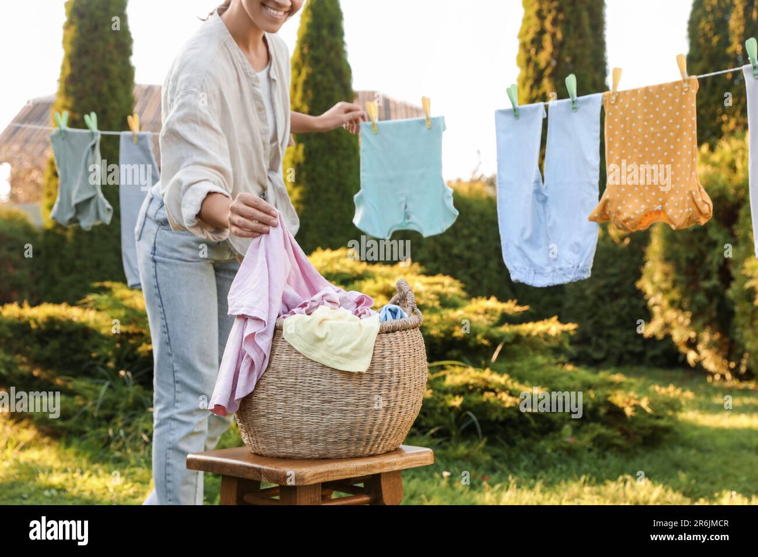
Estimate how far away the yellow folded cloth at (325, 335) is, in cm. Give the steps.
Edges: (282, 332), (375, 343)
Real span ≈ 20.7 cm
Span in the image = √((375 - 282)² + (343 - 332)²) = 94 px
Focal length ≈ 820 px
Depth = focal length · real span / span in the image = 820 · 20.7 / 94 = 180.6 cm
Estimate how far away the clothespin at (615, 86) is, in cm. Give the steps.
Edges: (618, 67), (611, 99)
Real span ≈ 13.0 cm
Span in the image = √((618 - 611)² + (99 - 67)²) = 33 px
Depth = focal length · real span / span in the image = 820 · 13.0 / 33 = 323.0 cm
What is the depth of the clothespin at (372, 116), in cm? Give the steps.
Edges: (374, 100), (374, 133)
Real span ≈ 15.1 cm
Span in the image = 133 - 100 = 33 px
Depth = focal length · real span / span in the image = 820 · 15.1 / 33 = 375.2 cm
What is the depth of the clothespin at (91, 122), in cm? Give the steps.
Edges: (91, 111), (95, 134)
Real span ≈ 12.3 cm
Span in the image = √((95 - 91)² + (134 - 111)²) = 23 px
Depth = focal length · real span / span in the image = 820 · 12.3 / 23 = 438.5 cm
